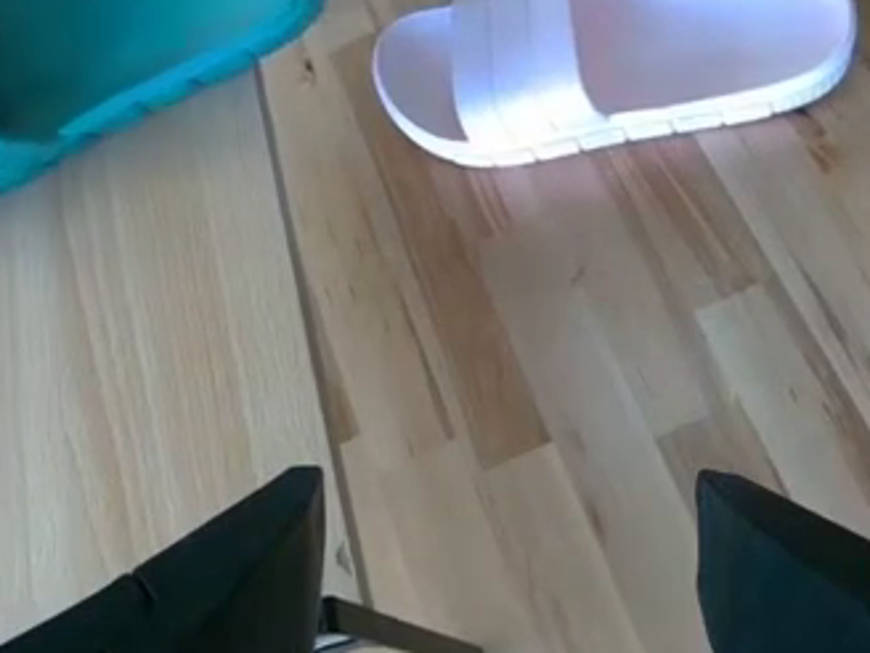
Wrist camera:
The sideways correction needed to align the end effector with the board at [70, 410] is 15.4 centimeters to the left.
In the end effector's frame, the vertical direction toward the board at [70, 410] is down.
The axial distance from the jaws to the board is 20.3 centimeters.
